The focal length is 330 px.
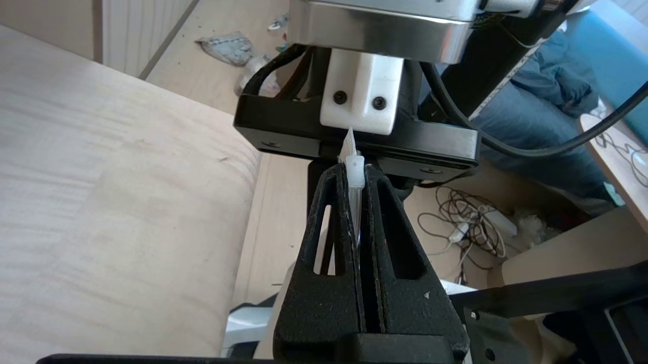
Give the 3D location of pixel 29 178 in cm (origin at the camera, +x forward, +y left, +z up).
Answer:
(24.4, 22.3, 0.8)

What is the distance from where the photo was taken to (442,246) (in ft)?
5.233

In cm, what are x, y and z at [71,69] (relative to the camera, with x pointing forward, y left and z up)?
(31.3, 24.5, 11.6)

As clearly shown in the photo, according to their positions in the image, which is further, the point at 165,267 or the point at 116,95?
the point at 116,95

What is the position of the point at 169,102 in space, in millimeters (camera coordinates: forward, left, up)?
(345, 165, 92)

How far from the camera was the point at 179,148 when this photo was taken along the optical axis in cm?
31.9

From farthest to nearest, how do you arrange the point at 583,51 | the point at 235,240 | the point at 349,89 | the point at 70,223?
the point at 583,51, the point at 235,240, the point at 70,223, the point at 349,89

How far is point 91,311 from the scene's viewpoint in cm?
21.5

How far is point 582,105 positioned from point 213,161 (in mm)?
2148

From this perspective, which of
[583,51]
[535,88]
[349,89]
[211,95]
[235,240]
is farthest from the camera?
[583,51]

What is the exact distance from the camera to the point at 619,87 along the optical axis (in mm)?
1890

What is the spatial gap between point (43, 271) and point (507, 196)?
6.910 ft

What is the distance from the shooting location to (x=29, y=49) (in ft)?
0.996

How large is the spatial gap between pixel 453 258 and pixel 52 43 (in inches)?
64.01

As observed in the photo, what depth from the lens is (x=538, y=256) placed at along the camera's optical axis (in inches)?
59.77

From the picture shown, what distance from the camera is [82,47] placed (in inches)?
12.62

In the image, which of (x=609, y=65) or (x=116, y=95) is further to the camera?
(x=609, y=65)

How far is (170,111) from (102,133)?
0.228 feet

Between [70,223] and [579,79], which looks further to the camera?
[579,79]

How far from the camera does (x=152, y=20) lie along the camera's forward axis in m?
1.140

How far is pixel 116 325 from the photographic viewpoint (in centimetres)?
21.7

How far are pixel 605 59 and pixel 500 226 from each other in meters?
1.171

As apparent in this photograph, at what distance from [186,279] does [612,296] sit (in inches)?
12.23
